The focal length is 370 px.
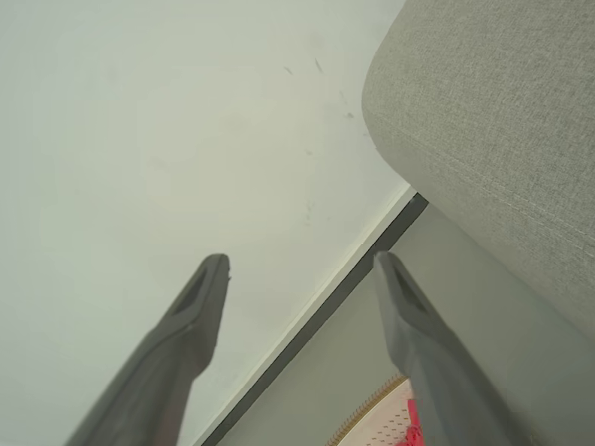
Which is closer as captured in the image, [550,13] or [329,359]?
[550,13]

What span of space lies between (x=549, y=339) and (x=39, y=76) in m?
0.775

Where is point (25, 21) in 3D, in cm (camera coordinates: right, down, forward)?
(-35.5, -26.4, 49.6)

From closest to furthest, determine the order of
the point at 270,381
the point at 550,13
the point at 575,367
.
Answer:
the point at 550,13, the point at 575,367, the point at 270,381

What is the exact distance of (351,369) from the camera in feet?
2.290

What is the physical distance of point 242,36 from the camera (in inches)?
21.40

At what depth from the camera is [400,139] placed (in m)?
0.363

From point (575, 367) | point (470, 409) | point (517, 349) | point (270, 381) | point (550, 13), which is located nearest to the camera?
point (470, 409)

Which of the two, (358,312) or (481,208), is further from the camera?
(358,312)

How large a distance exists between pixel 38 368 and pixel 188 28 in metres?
0.744

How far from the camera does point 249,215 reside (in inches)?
26.61

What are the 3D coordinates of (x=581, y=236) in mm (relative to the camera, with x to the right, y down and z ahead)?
(146, 6, 177)

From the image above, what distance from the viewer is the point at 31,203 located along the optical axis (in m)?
0.607

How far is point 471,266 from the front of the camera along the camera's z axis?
58.3 cm

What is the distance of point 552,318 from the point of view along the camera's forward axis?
44.5cm

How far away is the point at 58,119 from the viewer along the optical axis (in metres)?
0.557

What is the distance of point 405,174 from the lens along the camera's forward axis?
0.410 metres

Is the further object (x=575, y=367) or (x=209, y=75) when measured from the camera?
(x=209, y=75)

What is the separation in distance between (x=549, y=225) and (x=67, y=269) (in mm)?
741

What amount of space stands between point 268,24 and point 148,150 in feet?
0.865

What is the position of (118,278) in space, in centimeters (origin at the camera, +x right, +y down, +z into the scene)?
(-33.9, 10.5, 69.4)

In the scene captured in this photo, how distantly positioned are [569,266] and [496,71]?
136 millimetres

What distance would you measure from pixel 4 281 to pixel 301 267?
549mm
